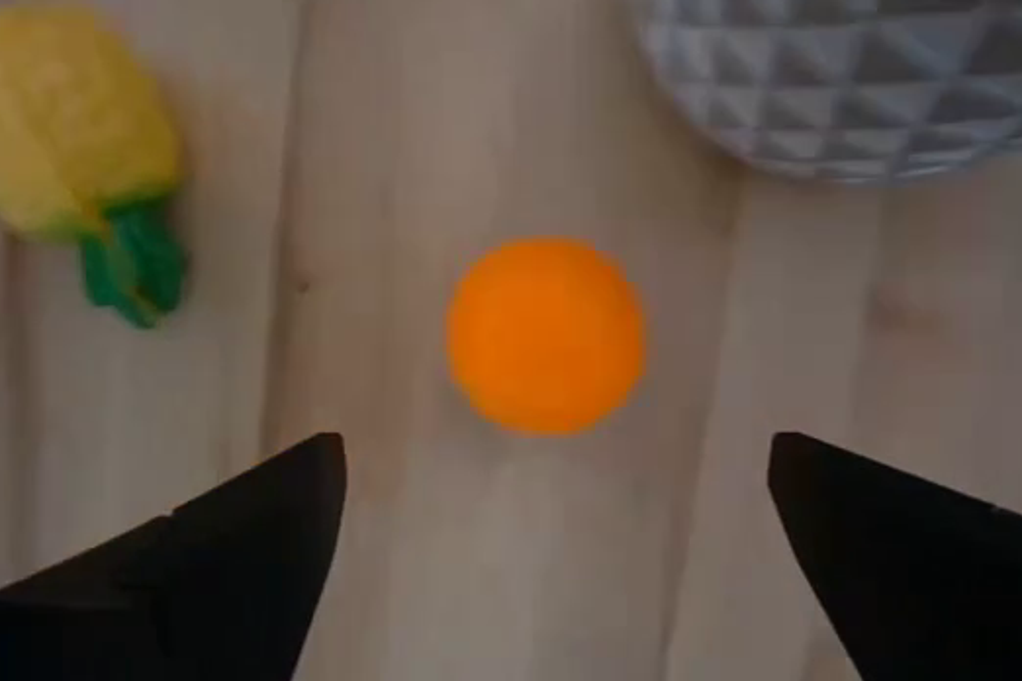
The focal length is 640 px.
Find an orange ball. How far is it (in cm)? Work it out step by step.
Position in the image: (545, 333)
Edges: (447, 336), (645, 336)
Span in pixels = 645 − 447 = 198 px
Real span ≈ 5.0 cm
Depth = focal length × real span / span in pixels = 640 × 5.0 / 198 = 16.2 cm
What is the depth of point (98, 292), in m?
0.167
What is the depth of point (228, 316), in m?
0.193
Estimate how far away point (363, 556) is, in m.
0.202
